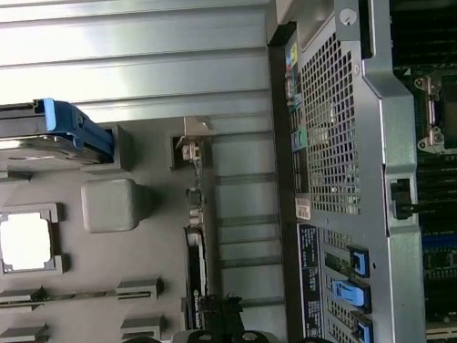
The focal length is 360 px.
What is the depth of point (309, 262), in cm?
32.5
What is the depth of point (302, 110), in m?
0.287
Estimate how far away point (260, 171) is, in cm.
33.9
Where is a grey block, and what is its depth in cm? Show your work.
Location: (116, 204)
Opposite edges: (114, 180), (118, 230)
Apparent size = √((118 − 114)² + (230 − 180)²) = 50 px
Actual size ≈ 2.8 cm
Depth = focal length × actual size / apparent size = 360 × 2.8 / 50 = 20.2 cm
